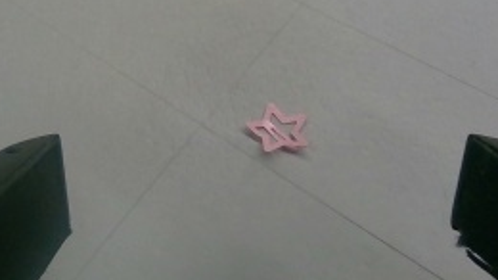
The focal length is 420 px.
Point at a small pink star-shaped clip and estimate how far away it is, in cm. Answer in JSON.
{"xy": [276, 140], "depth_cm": 19.6}
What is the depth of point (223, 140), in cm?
19.7
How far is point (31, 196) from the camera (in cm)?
7.5
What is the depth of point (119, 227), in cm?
18.1
